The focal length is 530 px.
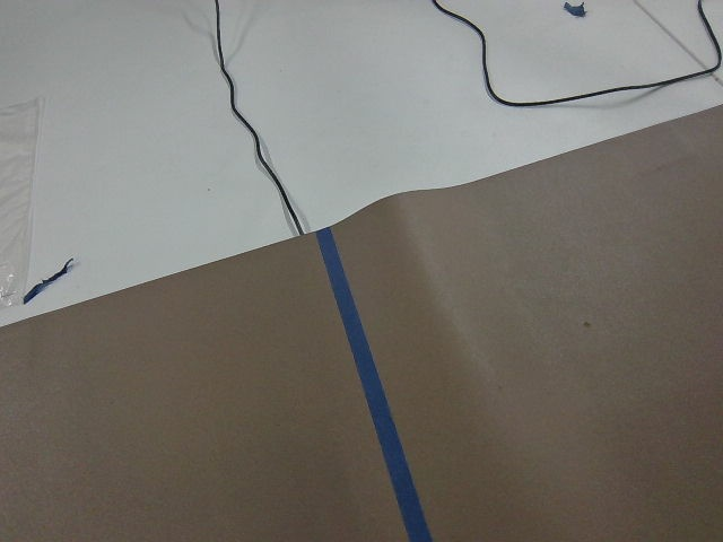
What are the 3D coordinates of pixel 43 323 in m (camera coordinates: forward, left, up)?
(0.333, 0.202, -0.031)

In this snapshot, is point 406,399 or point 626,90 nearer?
point 406,399

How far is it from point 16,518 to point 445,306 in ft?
0.83

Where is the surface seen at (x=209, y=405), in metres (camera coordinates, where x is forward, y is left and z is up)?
(0.290, 0.084, -0.073)

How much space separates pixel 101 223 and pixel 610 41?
1.832ft

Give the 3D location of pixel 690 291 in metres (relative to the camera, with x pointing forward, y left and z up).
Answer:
(0.288, -0.181, -0.010)

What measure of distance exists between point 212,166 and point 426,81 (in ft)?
0.79

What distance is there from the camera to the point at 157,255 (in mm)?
484

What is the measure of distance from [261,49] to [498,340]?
0.50 meters

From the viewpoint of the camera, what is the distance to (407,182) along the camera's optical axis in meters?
0.49

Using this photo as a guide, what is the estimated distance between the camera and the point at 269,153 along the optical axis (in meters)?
0.54

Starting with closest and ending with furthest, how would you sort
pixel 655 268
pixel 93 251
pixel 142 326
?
pixel 655 268, pixel 142 326, pixel 93 251

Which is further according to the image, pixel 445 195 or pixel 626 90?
pixel 626 90

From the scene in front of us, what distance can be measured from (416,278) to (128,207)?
0.34 m

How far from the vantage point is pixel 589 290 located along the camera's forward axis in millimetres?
296

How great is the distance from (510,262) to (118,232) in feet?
1.24

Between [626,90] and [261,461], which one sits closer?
[261,461]

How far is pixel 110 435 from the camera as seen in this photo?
28.9cm

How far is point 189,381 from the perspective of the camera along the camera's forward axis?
0.982 ft

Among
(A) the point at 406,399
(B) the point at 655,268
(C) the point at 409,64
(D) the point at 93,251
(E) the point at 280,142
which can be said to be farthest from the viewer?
(C) the point at 409,64

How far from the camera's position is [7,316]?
46.9 cm

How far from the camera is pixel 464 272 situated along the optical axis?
0.31 m

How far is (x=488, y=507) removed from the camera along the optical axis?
0.804 ft
